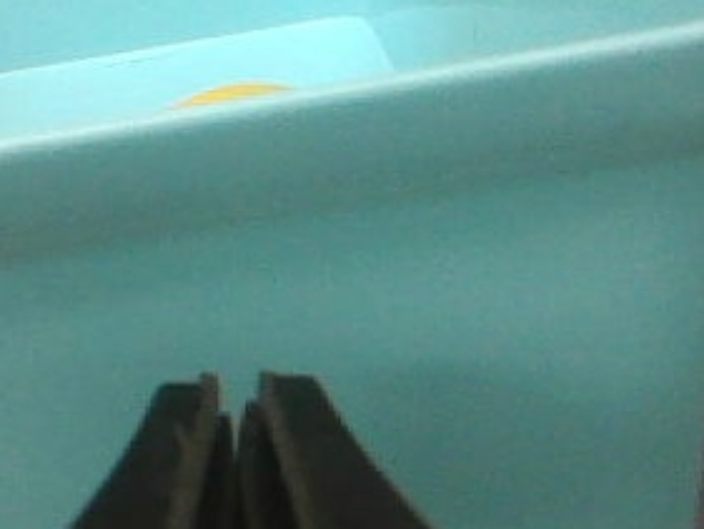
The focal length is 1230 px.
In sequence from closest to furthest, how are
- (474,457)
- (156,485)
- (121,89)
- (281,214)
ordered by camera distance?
(156,485), (281,214), (474,457), (121,89)

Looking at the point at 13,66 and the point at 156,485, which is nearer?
the point at 156,485

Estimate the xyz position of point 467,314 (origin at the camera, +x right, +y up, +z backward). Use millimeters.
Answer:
(13, -6, -147)

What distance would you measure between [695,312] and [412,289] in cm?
3.5

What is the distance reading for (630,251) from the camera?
14.5 cm

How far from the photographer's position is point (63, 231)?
132 mm

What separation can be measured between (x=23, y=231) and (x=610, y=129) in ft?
0.212

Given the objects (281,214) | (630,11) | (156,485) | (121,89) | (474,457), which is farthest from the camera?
(121,89)

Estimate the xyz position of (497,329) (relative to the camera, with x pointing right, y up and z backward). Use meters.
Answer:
(0.017, -0.008, -0.149)

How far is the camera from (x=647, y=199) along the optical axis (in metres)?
0.142

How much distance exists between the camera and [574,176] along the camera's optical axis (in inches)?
5.45

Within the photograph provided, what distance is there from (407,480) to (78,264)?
53mm

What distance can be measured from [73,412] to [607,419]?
6.6 cm

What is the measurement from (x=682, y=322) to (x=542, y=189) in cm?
2.7

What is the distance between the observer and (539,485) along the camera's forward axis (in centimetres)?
16.4

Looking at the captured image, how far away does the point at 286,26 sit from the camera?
0.439 meters

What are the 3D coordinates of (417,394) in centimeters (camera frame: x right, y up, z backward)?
(0.8, -1.6, -15.3)

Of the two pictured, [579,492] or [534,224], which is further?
[579,492]

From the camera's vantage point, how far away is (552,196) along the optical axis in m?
0.140

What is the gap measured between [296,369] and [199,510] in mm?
53

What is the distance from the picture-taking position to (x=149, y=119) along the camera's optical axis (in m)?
0.127

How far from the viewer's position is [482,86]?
13.0cm

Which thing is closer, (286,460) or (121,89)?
(286,460)
